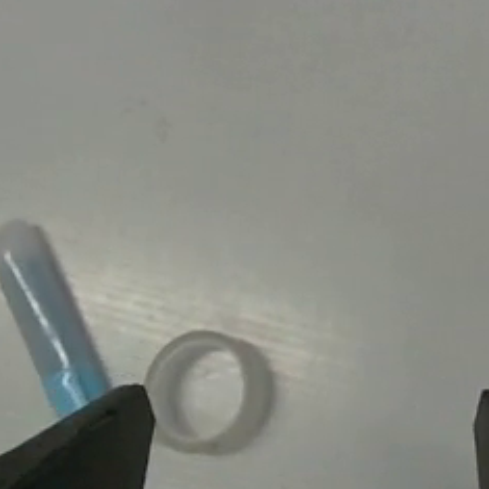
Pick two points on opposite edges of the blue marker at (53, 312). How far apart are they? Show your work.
Real span ≈ 2.5 cm
Opposite edges: (19, 326), (73, 304)
Apparent span = √((73 - 19)² + (326 - 304)²) = 58 px
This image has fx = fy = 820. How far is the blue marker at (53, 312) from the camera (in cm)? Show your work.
Distance = focal length · real span / apparent span = 820 · 2.5 / 58 = 35.3 cm
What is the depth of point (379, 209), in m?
0.359
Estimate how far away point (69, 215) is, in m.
0.374
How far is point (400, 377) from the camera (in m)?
0.349
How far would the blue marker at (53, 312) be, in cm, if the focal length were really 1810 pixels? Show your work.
Distance = focal length · real span / apparent span = 1810 · 2.5 / 58 = 78.0 cm
